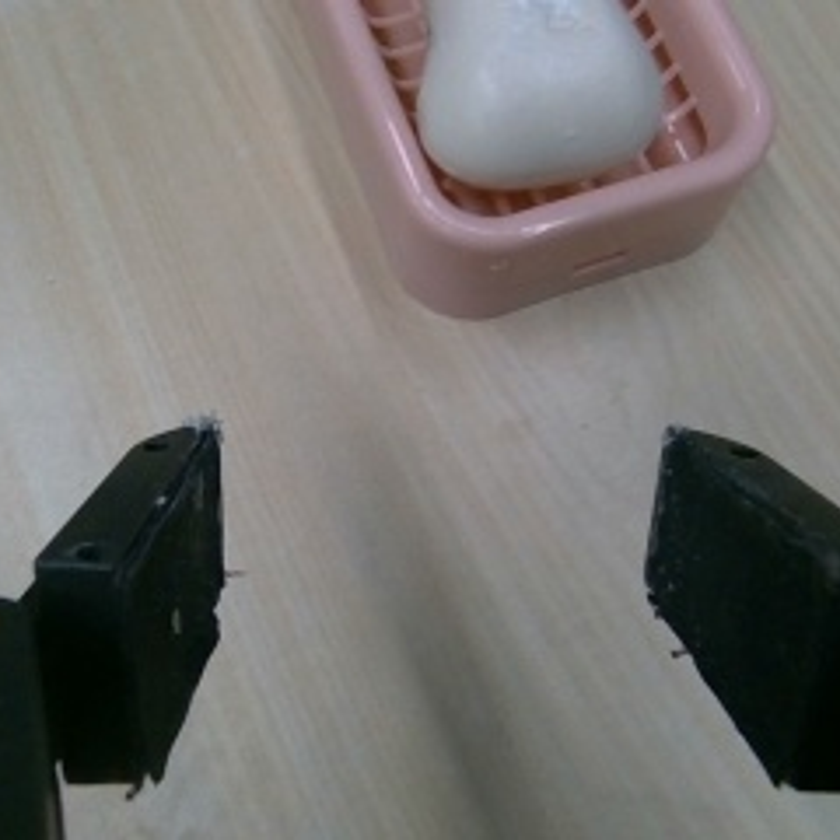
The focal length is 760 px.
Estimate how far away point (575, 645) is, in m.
0.17
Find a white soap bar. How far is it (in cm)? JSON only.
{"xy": [540, 85], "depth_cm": 15.0}
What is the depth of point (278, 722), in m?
0.16
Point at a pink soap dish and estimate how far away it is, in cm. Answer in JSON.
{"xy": [495, 253], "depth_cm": 15.8}
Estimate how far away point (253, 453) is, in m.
0.18
